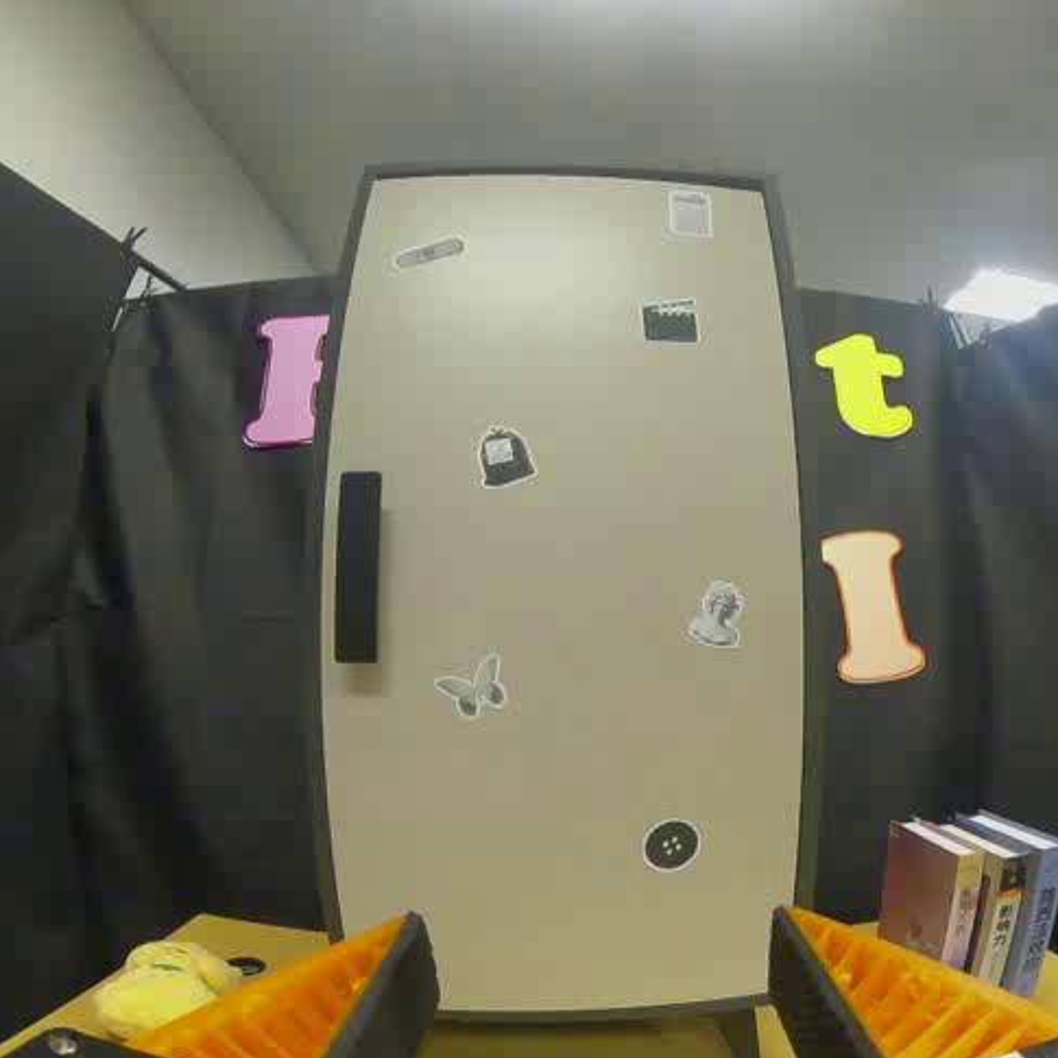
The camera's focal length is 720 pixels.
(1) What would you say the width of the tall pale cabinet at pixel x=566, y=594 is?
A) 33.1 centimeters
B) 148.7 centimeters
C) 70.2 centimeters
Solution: A)
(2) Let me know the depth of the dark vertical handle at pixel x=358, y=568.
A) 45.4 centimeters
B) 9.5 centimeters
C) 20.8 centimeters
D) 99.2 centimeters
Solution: A)
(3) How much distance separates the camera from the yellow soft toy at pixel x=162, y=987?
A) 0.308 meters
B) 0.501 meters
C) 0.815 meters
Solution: B)
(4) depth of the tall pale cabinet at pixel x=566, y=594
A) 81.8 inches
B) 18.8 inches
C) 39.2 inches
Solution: B)
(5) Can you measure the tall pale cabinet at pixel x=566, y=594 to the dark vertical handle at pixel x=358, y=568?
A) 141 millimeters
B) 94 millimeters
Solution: A)
